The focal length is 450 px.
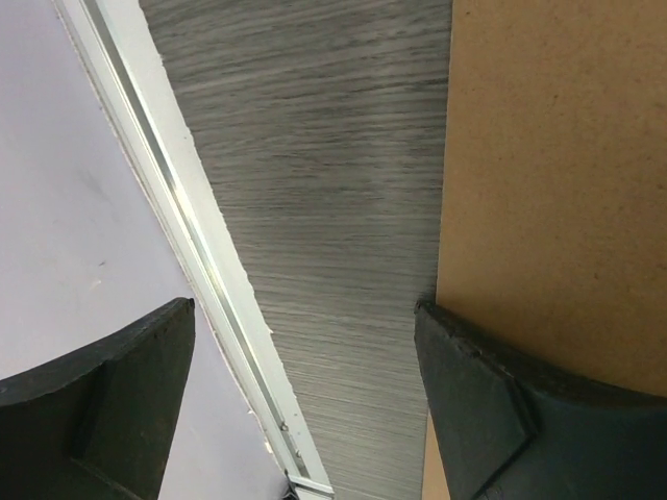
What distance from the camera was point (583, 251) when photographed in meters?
0.12

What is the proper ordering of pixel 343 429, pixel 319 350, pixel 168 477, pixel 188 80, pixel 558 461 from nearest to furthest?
pixel 558 461 → pixel 188 80 → pixel 319 350 → pixel 343 429 → pixel 168 477

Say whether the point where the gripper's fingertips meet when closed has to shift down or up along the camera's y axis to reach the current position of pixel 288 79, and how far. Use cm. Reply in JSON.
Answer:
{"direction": "up", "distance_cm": 6.4}

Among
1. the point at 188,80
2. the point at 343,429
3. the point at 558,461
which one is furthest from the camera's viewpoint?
the point at 343,429

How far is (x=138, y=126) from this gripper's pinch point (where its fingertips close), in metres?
0.10

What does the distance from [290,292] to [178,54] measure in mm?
88

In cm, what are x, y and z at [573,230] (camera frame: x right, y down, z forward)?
(6.1, -0.5, 11.6)

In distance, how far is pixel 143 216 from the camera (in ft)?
0.79

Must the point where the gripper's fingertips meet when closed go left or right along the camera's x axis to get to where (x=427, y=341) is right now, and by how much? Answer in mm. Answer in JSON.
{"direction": "right", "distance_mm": 37}

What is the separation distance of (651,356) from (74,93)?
0.799 feet

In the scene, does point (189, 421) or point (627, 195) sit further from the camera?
point (189, 421)

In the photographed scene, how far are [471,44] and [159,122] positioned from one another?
0.385 ft

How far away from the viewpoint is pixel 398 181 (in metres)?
0.12

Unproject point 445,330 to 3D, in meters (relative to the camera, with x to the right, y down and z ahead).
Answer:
(0.029, 0.021, 0.119)

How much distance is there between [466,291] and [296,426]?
17.1 cm

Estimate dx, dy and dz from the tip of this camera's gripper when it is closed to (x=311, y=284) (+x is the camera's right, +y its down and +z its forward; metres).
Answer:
(0.001, -0.006, 0.014)

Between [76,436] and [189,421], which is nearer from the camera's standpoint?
[76,436]

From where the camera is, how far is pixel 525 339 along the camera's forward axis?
13.8 cm

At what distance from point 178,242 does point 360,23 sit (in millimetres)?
169

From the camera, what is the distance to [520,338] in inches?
5.44

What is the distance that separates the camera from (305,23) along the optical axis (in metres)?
0.11

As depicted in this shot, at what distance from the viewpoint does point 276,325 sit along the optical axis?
7.31 inches

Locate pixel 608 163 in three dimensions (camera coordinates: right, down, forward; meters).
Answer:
(0.063, -0.020, 0.105)

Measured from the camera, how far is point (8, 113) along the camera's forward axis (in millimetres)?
178

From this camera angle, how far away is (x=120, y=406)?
0.290ft

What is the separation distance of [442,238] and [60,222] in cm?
17.2

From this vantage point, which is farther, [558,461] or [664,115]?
[664,115]
